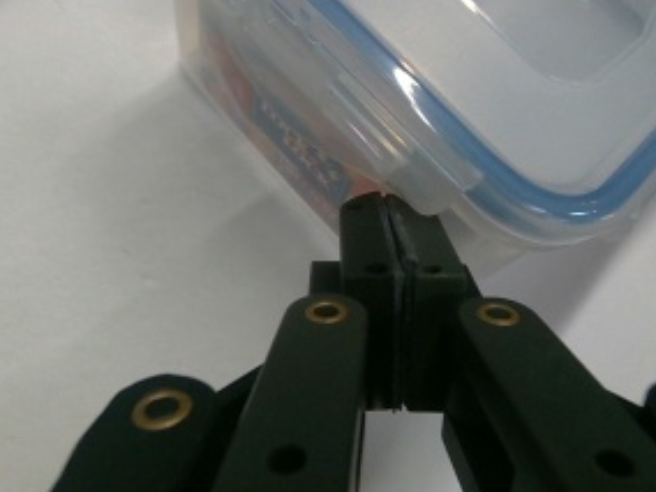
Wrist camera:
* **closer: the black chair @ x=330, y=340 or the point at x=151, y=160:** No black chair in this image
* **container in frame:** Yes
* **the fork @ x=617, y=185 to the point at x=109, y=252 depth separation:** Not found
